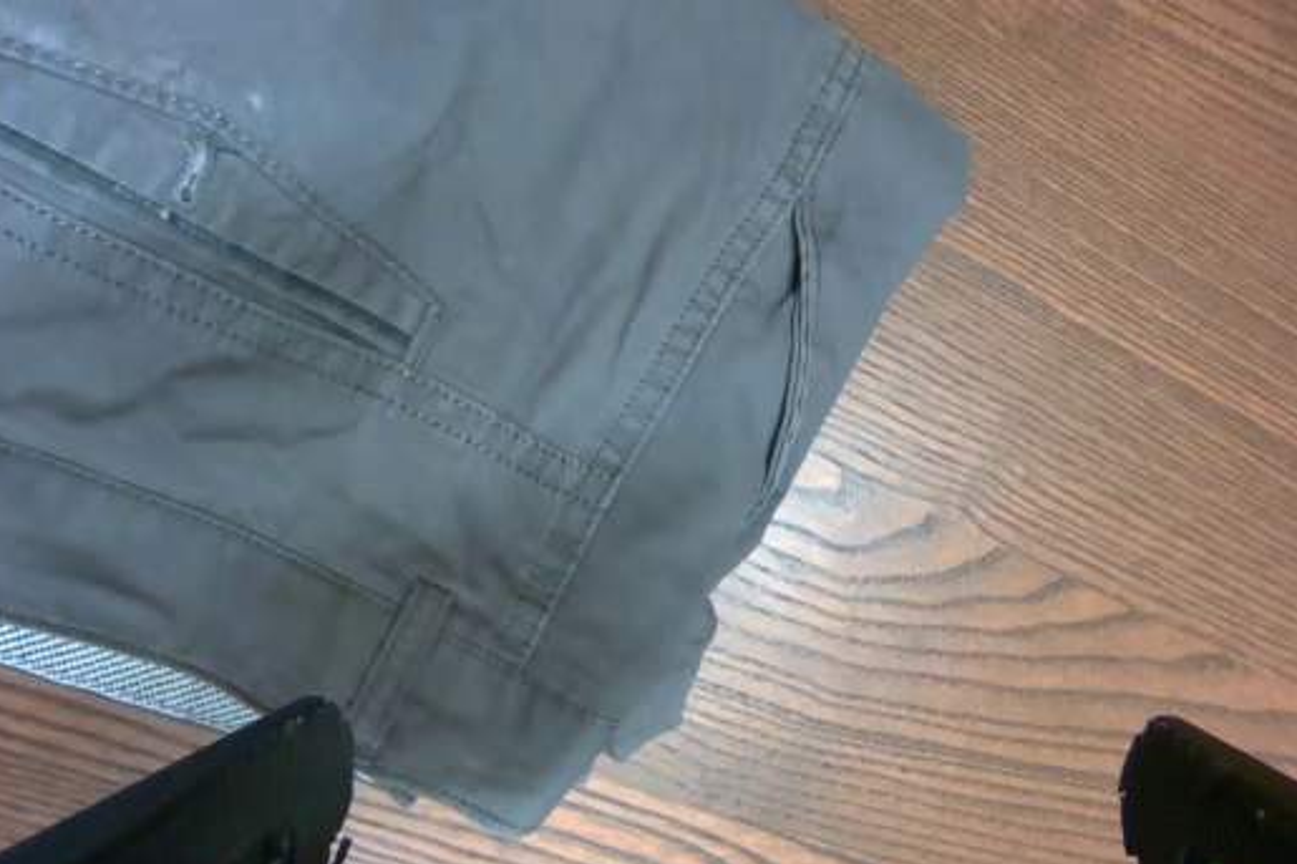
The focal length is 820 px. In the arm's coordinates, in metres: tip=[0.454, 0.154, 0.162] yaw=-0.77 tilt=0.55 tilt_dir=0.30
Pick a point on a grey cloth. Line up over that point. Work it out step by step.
Grey cloth: pixel (419, 273)
Where the gripper would land: (603, 591)
Gap right in the image: about -0.048 m
Gap up in the image: about 0.083 m
Image right, in the arm's axes = (cos(yaw), sin(yaw)) = (cos(-0.77), sin(-0.77)) = (0.718, -0.696)
Image up, in the arm's axes = (-sin(yaw), cos(yaw)) = (0.696, 0.718)
Move = gap right * image right + gap up * image up = -0.048 * (0.718, -0.696) + 0.083 * (0.696, 0.718) = (0.023, 0.093) m
Target = tip + move = (0.454, 0.154) + (0.023, 0.093) = (0.477, 0.247) m
Distance to move = sqrt(0.023^2 + 0.093^2) = 0.096 m
Already lined up (within 0.02 m)? 0.096 >= 0.02, so no
